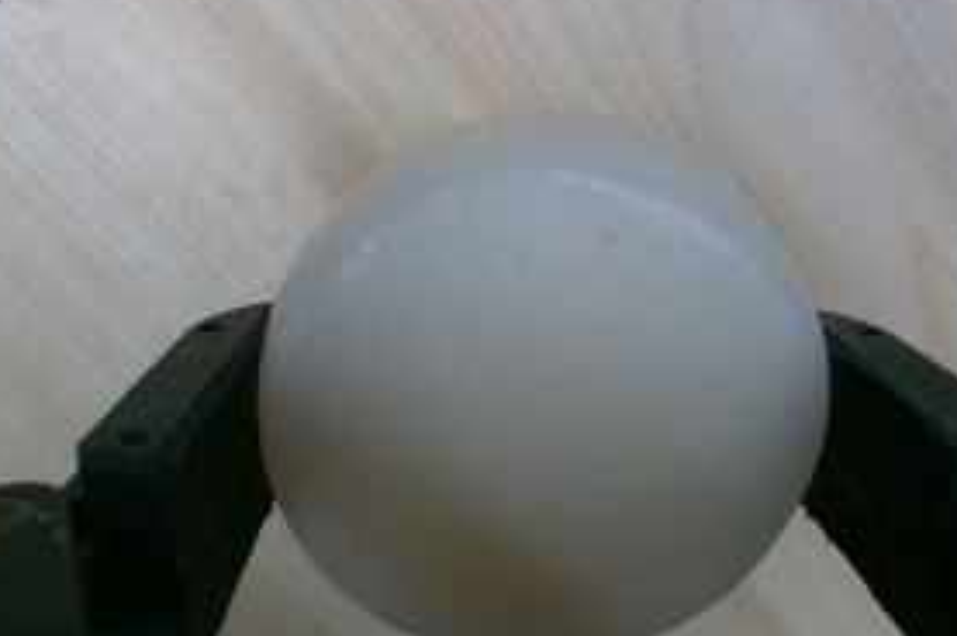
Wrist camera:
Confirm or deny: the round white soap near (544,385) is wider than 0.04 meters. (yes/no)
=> Yes.
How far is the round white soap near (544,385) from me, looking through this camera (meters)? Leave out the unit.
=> 0.076
